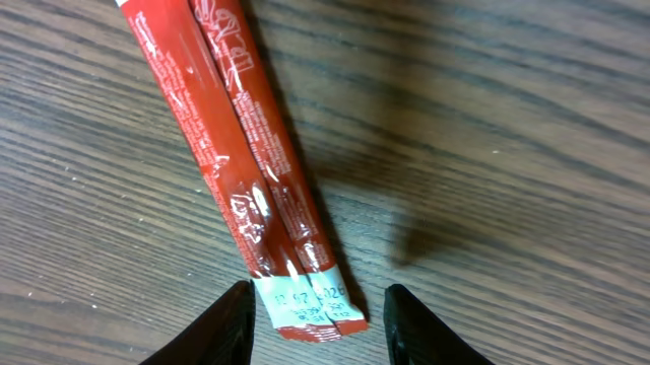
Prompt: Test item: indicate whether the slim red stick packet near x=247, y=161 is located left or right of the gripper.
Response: left

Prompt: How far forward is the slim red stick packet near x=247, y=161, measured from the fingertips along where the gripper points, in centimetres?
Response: 1.3 cm

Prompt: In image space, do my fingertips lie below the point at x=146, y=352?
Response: no

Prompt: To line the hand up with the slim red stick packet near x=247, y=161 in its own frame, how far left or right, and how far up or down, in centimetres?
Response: left 2.0 cm, then up 3.8 cm

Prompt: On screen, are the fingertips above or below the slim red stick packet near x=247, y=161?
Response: below

